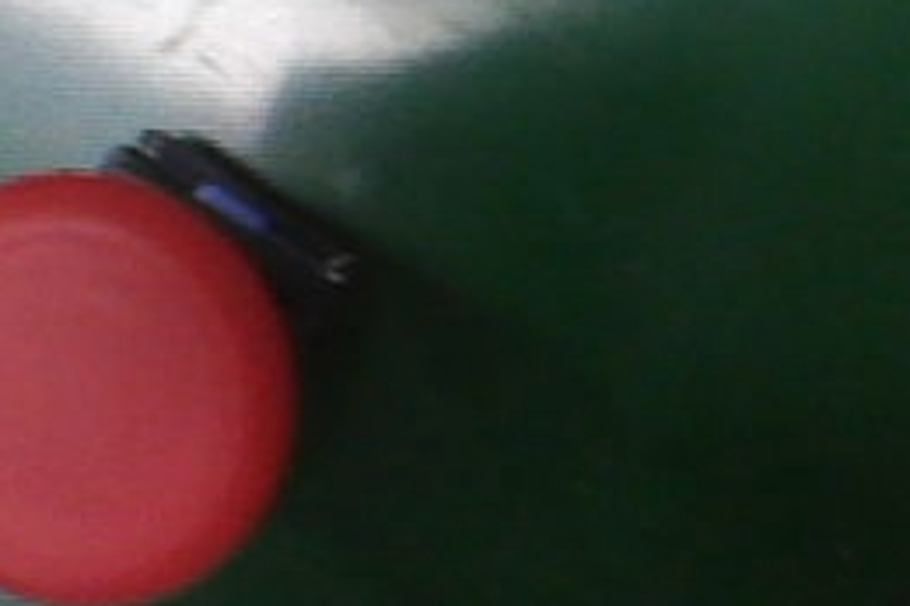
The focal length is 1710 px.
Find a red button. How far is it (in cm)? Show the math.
Location: (82, 369)
Edge pixels: (82, 176), (82, 604)
Span in pixels = 604 - 176 = 428 px
Real span ≈ 3.7 cm
Depth = focal length * real span / span in pixels = 1710 * 3.7 / 428 = 14.8 cm
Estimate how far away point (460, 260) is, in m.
0.216
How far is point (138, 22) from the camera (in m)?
0.214
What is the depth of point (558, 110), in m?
0.213
